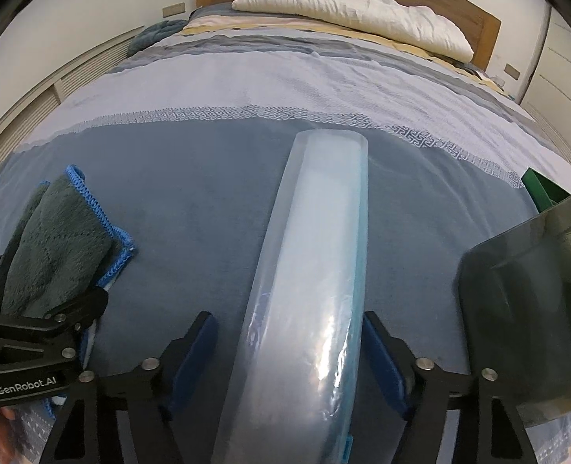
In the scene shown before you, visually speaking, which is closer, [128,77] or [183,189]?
[183,189]

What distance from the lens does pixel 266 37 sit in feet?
1.810

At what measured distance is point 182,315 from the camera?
14.2cm

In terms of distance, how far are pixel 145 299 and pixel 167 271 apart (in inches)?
1.01

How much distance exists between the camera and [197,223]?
7.12 inches

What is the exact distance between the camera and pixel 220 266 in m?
0.163

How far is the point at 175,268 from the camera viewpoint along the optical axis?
0.160 meters

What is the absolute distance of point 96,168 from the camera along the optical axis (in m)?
0.220

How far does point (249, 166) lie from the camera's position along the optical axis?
0.710 ft

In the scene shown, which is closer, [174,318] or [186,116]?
[174,318]

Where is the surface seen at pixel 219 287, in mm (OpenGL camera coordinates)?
(-43, -36, -155)

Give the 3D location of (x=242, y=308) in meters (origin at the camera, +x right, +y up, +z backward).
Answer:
(-0.027, -0.047, -0.147)

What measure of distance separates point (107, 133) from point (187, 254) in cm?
25.6

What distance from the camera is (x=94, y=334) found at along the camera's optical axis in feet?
0.416

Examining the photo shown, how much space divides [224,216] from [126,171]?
13.3 cm

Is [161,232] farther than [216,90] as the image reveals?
No

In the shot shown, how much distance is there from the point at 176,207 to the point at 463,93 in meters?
0.727
